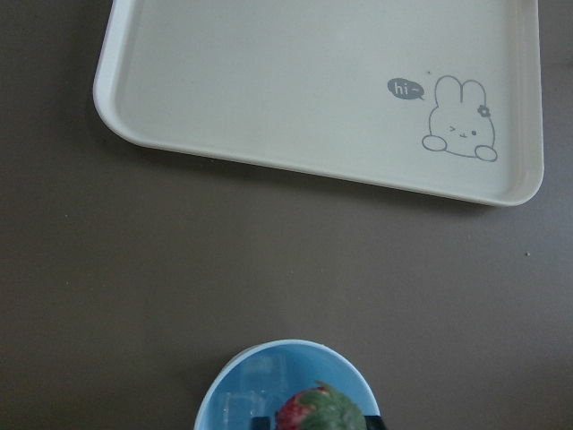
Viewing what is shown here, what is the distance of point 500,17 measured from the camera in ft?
1.10

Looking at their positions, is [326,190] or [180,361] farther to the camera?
[326,190]

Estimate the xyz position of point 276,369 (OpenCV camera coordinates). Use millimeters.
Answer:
(-6, 86, 236)

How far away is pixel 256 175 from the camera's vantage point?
26.8 centimetres

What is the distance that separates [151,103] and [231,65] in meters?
0.06

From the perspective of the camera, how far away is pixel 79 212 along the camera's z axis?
0.24 meters

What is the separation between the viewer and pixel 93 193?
0.25m

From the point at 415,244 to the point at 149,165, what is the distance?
18.0 centimetres

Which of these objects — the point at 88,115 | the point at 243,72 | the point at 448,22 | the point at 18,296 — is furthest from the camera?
the point at 448,22

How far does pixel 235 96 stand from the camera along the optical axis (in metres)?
0.28

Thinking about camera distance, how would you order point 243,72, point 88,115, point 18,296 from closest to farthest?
1. point 18,296
2. point 88,115
3. point 243,72

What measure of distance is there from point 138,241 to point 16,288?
68mm

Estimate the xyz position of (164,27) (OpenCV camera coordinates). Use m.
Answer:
(-0.081, -0.126, 0.275)

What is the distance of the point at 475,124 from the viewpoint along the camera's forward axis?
0.31 m

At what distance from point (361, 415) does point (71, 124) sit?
0.743 ft

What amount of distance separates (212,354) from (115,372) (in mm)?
53

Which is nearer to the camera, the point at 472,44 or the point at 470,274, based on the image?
the point at 470,274

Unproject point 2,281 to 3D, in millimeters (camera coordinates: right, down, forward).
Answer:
(-156, 35, 227)

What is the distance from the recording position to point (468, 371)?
27.0 cm

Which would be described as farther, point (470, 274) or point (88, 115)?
point (470, 274)

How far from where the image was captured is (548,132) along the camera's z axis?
32.2cm

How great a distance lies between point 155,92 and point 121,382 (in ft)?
0.57

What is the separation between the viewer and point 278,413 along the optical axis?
5.87 inches
